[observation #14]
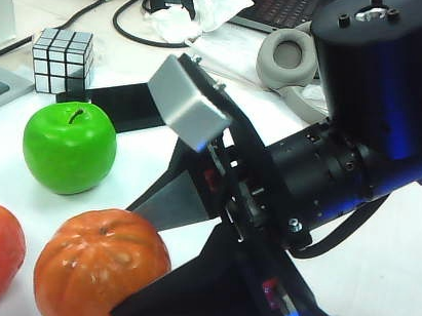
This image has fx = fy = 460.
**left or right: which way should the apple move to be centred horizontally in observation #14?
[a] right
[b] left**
a

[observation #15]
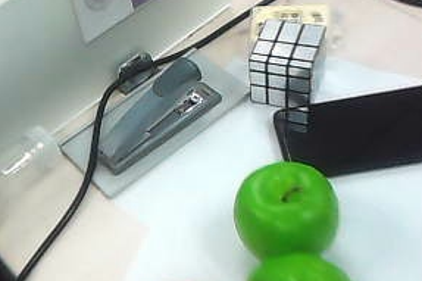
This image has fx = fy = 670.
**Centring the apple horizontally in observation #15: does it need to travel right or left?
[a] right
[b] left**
b

